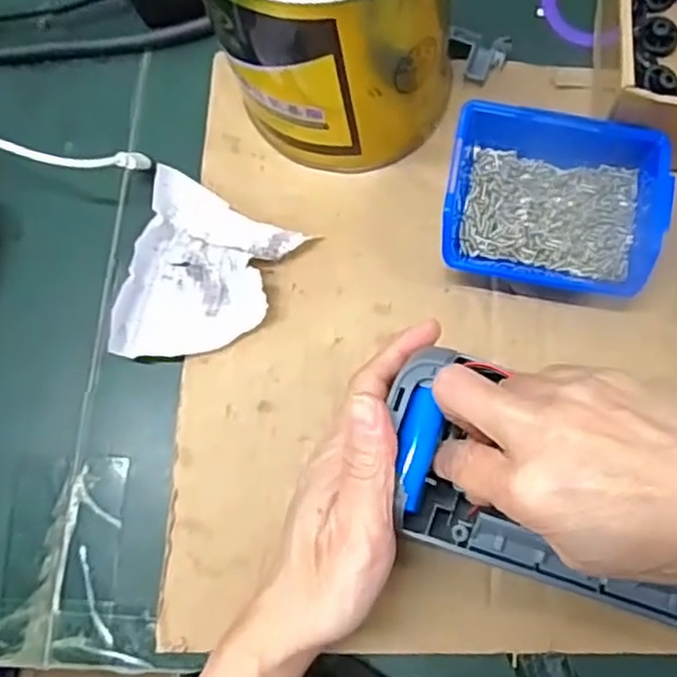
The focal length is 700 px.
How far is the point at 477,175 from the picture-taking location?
37.6 centimetres

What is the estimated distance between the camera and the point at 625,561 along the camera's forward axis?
23.4 cm

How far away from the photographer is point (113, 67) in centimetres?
43.8

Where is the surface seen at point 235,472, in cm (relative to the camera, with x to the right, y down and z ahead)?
(-4.9, 7.0, 37.0)

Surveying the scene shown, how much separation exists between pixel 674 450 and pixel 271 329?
0.223 metres

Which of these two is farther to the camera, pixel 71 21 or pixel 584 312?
pixel 71 21

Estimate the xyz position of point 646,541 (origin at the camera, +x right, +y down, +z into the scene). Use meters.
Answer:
(0.108, 0.071, 0.225)

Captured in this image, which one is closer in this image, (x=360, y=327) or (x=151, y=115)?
(x=360, y=327)

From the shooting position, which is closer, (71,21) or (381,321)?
(381,321)

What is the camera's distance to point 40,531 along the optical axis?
0.378 meters

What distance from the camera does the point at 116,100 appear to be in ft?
1.432

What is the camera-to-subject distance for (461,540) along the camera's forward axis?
0.299 meters

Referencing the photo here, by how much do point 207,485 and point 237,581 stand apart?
0.163ft

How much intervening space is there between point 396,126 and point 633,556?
9.87 inches

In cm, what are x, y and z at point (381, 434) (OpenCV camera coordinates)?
(1.9, 3.8, 27.0)

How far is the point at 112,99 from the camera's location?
1.432 feet

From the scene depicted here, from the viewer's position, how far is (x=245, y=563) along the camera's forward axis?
35.8 cm

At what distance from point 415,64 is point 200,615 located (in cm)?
28.5

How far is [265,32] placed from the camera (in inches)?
13.54

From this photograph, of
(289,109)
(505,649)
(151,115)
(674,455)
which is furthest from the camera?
(151,115)

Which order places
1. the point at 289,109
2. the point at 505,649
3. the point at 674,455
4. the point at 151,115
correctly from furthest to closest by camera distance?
the point at 151,115, the point at 289,109, the point at 505,649, the point at 674,455

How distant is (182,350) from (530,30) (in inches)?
10.72
